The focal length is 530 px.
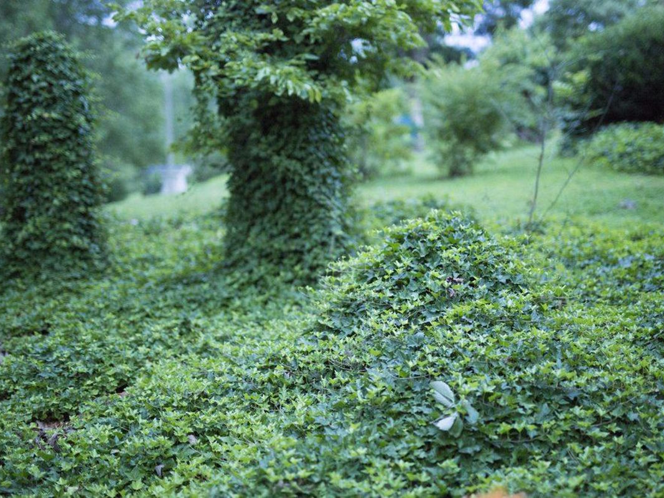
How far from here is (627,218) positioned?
744cm

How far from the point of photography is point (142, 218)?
33.3 ft

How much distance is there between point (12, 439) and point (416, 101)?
52.4 ft

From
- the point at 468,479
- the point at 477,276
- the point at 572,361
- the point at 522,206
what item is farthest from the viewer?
the point at 522,206

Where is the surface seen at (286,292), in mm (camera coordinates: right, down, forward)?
(-448, 434, 5249)

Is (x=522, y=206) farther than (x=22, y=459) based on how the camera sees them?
Yes

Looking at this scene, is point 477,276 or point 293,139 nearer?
point 477,276

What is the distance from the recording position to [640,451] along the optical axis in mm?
2411

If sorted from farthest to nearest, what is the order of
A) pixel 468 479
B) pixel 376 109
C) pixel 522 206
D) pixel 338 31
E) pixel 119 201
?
pixel 119 201
pixel 376 109
pixel 522 206
pixel 338 31
pixel 468 479

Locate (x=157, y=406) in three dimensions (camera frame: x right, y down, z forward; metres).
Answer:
(-1.11, 1.00, 3.40)

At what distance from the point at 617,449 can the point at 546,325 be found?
88 centimetres

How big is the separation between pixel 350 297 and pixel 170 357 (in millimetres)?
1602

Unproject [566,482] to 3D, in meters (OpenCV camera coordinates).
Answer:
(1.02, 1.02, 2.30)

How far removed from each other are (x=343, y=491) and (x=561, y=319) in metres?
1.73

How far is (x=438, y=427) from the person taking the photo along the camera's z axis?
2.57m

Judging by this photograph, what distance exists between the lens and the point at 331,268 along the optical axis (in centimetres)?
430

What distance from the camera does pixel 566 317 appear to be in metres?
3.29

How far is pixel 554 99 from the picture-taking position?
13642 millimetres

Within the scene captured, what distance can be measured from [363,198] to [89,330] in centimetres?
468

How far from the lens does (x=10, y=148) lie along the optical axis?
21.6 feet

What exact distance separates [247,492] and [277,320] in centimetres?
216

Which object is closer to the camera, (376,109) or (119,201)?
(376,109)

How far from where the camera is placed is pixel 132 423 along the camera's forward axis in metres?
3.31
